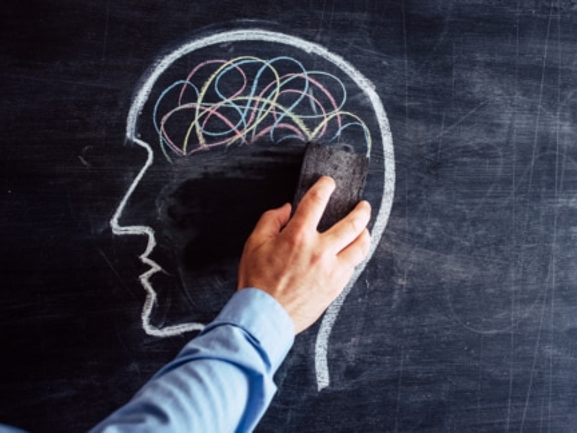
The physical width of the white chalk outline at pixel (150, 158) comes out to 34.0cm.
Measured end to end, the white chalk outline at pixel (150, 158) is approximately 48.1cm.
